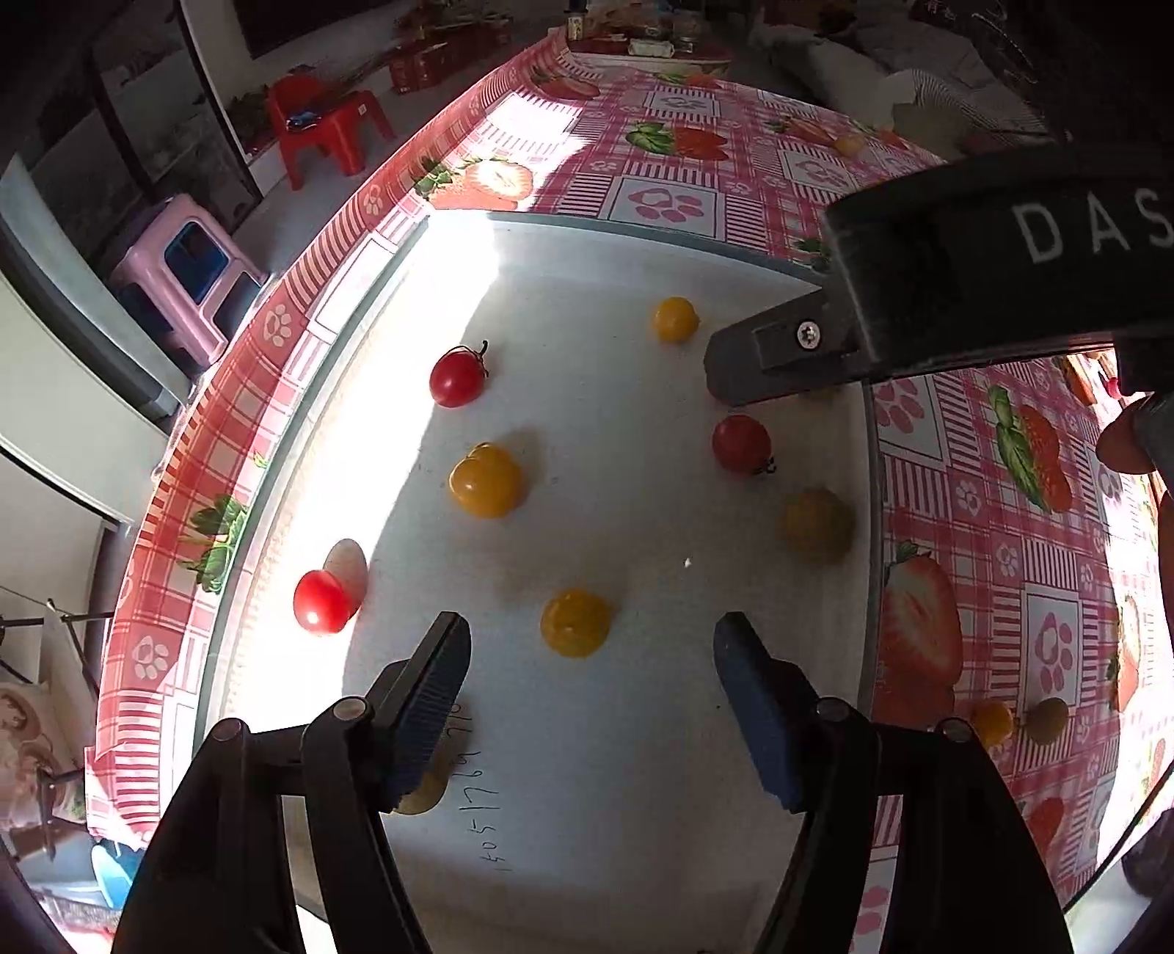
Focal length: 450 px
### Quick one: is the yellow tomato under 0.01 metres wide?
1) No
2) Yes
1

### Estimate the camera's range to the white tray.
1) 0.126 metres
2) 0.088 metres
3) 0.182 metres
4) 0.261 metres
1

